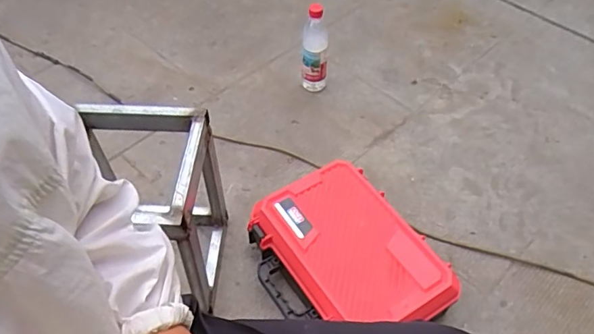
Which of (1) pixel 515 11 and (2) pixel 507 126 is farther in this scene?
(1) pixel 515 11

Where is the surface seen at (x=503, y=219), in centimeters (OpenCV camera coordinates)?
(46.1, 11.8, 110.8)

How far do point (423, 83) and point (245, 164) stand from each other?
58.3 centimetres

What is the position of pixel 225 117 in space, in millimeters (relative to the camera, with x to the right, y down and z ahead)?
(-187, -130, 1323)

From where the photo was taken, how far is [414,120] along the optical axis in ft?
4.39

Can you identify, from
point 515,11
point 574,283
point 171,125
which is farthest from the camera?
point 515,11

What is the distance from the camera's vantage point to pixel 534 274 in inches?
39.84

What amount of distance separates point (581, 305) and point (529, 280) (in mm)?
101

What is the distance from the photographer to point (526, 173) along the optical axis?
1.21m

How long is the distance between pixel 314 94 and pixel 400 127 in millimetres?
261

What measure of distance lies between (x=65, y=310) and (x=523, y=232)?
106.3 cm

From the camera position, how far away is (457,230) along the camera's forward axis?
42.84 inches

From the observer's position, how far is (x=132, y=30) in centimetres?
155.3

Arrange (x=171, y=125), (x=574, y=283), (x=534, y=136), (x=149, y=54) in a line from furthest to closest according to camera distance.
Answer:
(x=149, y=54) → (x=534, y=136) → (x=574, y=283) → (x=171, y=125)

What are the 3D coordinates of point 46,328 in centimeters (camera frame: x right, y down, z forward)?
(-11.2, 7.2, 22.3)

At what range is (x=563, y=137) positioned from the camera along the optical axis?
1.29 m

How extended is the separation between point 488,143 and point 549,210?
0.24 metres

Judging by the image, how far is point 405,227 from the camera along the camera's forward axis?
0.96m

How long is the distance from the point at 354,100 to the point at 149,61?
600 mm

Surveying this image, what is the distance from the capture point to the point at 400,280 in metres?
0.90

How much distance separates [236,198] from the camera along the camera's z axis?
1.15 m

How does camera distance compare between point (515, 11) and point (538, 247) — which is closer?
point (538, 247)
